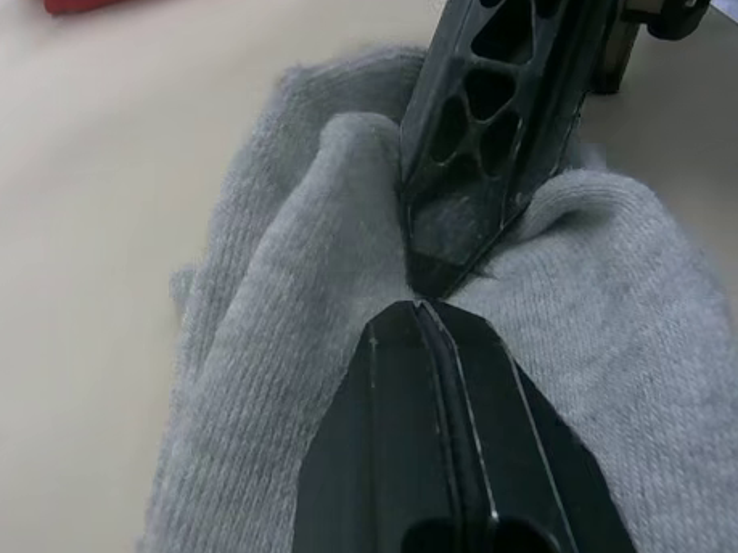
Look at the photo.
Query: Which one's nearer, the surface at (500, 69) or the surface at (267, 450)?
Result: the surface at (267, 450)
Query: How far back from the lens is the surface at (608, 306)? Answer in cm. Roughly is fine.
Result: 9 cm
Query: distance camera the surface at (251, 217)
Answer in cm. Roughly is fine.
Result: 10 cm
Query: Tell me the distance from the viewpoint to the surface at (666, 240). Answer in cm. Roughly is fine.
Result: 9 cm
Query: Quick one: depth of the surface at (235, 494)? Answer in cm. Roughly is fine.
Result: 7 cm
